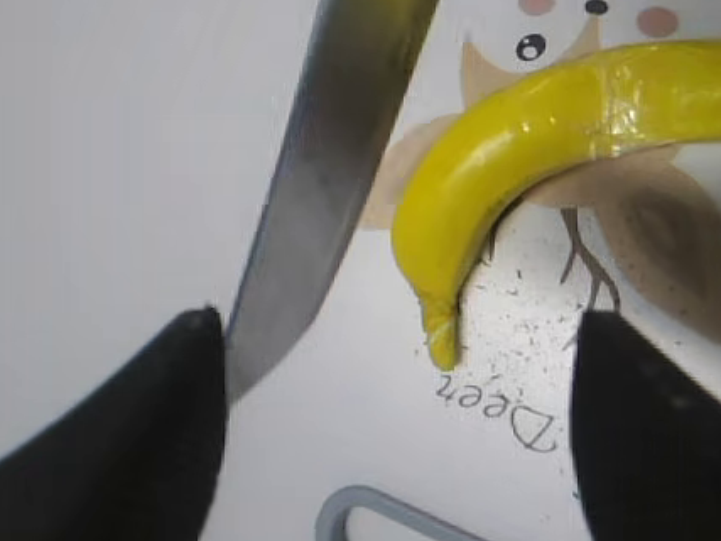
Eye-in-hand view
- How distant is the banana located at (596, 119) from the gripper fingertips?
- 0.166 metres
